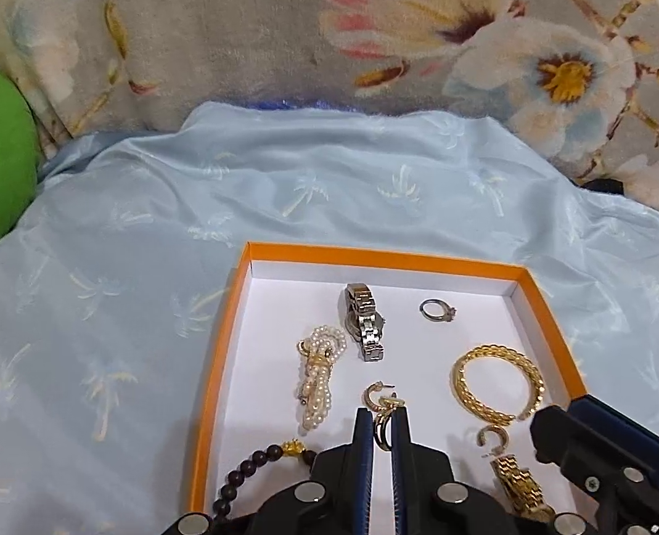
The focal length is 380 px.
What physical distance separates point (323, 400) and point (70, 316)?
0.185 metres

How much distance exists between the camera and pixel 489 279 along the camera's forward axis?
265 millimetres

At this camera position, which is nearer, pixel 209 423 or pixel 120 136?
pixel 209 423

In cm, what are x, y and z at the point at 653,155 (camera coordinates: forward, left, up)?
(35.3, -41.9, 17.2)

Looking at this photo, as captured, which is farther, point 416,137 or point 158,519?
point 416,137

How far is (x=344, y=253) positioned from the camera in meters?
0.256

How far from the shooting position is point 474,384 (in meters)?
0.209

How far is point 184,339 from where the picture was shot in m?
0.220

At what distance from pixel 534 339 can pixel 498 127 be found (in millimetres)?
234

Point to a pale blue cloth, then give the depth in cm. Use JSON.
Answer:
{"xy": [104, 302], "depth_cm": 23.0}

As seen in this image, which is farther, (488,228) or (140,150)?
(140,150)

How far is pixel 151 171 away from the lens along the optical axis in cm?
33.8

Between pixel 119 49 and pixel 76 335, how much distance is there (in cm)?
30.3

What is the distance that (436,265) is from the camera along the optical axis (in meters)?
0.259

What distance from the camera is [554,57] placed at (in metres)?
0.297

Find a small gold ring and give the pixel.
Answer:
(383,427)

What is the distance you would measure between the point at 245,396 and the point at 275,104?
0.307 m

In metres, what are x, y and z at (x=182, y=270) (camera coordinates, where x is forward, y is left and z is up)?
(0.266, 0.109, 0.000)

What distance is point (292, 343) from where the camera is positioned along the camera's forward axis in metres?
0.226
